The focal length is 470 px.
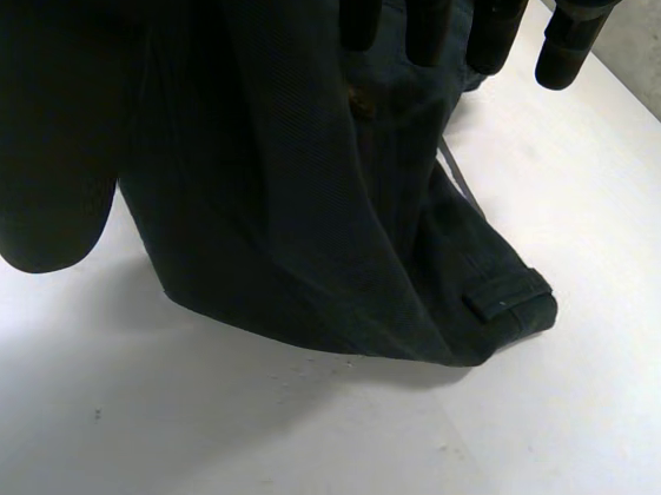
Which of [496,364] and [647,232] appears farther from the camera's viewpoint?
[647,232]

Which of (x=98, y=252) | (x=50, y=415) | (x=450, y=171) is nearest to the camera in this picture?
(x=50, y=415)

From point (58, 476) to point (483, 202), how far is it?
0.220 m

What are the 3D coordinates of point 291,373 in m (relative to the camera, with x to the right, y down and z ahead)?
(-0.012, 0.040, 0.151)

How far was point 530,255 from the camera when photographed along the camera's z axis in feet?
0.811

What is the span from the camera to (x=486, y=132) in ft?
0.986

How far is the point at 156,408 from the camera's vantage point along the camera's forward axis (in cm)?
12.8

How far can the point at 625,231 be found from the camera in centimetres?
31.6

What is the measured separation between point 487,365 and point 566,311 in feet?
0.238

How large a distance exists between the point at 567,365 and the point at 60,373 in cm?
20.1

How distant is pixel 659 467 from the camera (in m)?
0.203

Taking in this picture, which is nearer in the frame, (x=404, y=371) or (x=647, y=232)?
(x=404, y=371)

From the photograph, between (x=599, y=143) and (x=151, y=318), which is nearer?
(x=151, y=318)

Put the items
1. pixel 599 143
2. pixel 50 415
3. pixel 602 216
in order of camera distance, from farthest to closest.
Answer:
pixel 599 143
pixel 602 216
pixel 50 415

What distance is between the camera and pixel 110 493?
0.113 m

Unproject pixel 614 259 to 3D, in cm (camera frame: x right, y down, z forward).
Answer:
(17.8, 0.8, 28.6)

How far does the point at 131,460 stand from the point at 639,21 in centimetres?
66.9

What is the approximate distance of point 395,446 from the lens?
15.3 cm

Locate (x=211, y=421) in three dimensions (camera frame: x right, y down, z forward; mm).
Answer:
(-33, 49, 132)

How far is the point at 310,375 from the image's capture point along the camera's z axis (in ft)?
0.502

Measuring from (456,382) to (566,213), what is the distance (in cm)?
16.7

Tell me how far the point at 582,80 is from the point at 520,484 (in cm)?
45.3

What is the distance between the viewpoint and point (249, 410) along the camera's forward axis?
13.8 centimetres
